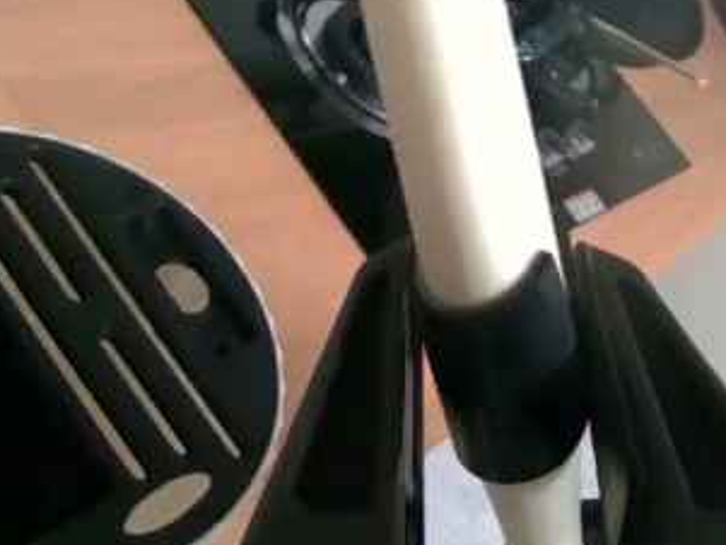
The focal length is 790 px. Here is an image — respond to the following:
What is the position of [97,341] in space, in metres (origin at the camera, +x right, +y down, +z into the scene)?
(-0.072, 0.019, 0.220)

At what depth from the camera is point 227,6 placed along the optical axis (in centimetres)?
68.7

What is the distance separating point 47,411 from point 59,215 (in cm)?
5.9

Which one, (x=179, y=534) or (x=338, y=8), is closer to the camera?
(x=179, y=534)

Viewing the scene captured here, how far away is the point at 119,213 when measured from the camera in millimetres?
247

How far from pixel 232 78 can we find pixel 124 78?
3.90 inches

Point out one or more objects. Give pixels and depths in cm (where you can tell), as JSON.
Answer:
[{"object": "handle", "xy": [432, 85]}, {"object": "gas hob", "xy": [297, 13], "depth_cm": 71.9}]

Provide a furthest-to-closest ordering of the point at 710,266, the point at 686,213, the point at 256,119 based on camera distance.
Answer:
1. the point at 710,266
2. the point at 686,213
3. the point at 256,119

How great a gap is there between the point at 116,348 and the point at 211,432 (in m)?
0.035

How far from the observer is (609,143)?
984 millimetres

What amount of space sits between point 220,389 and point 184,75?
16.79 inches

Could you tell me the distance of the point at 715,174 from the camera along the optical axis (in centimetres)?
115.6

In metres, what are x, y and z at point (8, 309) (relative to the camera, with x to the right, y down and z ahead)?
(-0.092, 0.010, 0.211)

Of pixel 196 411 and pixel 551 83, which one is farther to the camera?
pixel 551 83

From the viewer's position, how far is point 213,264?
0.258 metres

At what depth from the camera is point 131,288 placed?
0.772 feet

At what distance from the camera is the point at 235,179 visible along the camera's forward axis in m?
0.584

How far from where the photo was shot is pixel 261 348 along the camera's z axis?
251 mm
